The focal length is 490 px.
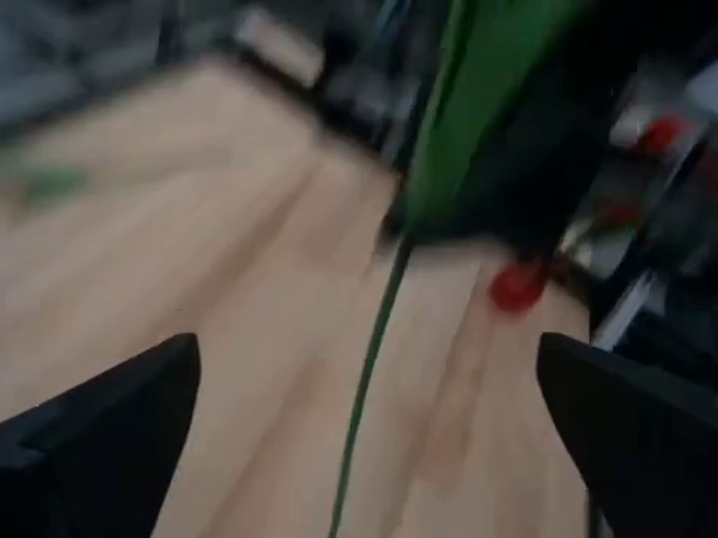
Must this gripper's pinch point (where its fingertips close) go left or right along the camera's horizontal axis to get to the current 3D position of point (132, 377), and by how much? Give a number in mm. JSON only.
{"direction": "left", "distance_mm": 41}

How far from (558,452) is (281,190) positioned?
462 millimetres

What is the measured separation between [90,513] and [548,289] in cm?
79.0

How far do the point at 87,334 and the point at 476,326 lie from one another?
456mm

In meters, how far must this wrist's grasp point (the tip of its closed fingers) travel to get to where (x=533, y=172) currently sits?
0.10

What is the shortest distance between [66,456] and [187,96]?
696 millimetres

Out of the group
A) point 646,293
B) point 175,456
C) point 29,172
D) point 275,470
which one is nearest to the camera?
point 175,456

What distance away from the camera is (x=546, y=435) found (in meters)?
0.58

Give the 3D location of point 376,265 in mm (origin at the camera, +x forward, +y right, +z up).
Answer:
(626, 21, 5)

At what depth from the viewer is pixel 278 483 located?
397mm

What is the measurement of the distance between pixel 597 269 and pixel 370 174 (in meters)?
0.41

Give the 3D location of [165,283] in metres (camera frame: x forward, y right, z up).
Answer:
(0.466, -0.192, -0.014)

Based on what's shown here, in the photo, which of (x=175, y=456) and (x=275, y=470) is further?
(x=275, y=470)

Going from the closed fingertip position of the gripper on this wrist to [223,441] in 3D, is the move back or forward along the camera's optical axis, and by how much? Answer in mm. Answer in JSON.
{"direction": "forward", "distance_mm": 288}

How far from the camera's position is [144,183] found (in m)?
0.53

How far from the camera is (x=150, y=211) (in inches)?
20.15

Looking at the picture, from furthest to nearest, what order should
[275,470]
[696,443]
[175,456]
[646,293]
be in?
[646,293]
[275,470]
[175,456]
[696,443]

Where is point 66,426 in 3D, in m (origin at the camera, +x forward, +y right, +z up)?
(0.061, -0.039, -0.021)

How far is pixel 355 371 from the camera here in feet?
1.66

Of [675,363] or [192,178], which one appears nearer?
[192,178]

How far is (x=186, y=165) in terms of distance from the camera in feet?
1.91

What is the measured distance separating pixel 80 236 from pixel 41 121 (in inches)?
6.66

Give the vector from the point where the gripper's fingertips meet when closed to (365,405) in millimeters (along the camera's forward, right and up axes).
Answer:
(375, 3, -117)

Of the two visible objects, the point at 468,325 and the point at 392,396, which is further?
the point at 468,325

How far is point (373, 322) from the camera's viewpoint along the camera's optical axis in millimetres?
564

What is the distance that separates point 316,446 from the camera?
0.43 metres

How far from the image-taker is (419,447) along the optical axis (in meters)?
0.48
